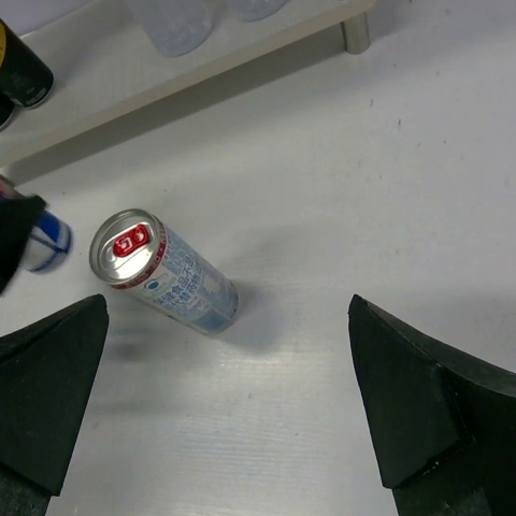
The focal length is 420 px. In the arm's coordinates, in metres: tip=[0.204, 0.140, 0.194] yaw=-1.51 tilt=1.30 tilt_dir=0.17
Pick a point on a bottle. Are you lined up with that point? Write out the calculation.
Bottle: at (175, 26)
Where the gripper would land if lowered vertically: (332, 375)
Error right in the picture ≈ -0.106 m
Error up in the picture ≈ 0.312 m
Picture right, in the arm's axes = (cos(yaw), sin(yaw)) = (cos(-1.51), sin(-1.51)) = (0.061, -0.998)
Picture up, in the arm's axes = (-sin(yaw), cos(yaw)) = (0.998, 0.061)
Move = error right · picture right + error up · picture up = -0.106 · (0.061, -0.998) + 0.312 · (0.998, 0.061) = (0.305, 0.125) m
Target = tip + move = (0.204, 0.140) + (0.305, 0.125) = (0.509, 0.265) m
Length of the move = √(0.305² + 0.125²) = 0.330 m
Lined up (within 0.02 m)? 0.330 ≥ 0.02, so no
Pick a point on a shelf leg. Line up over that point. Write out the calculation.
Shelf leg: at (355, 29)
Where the gripper would land if lowered vertically: (332, 375)
Error right in the picture ≈ 0.051 m
Error up in the picture ≈ 0.311 m
Picture right, in the arm's axes = (cos(yaw), sin(yaw)) = (cos(-1.51), sin(-1.51)) = (0.061, -0.998)
Picture up, in the arm's axes = (-sin(yaw), cos(yaw)) = (0.998, 0.061)
Move = error right · picture right + error up · picture up = 0.051 · (0.061, -0.998) + 0.311 · (0.998, 0.061) = (0.313, -0.032) m
Target = tip + move = (0.204, 0.140) + (0.313, -0.032) = (0.517, 0.108) m
Length of the move = √(0.313² + (-0.032)²) = 0.315 m
Already lined up (within 0.02 m)? 0.315 ≥ 0.02, so no
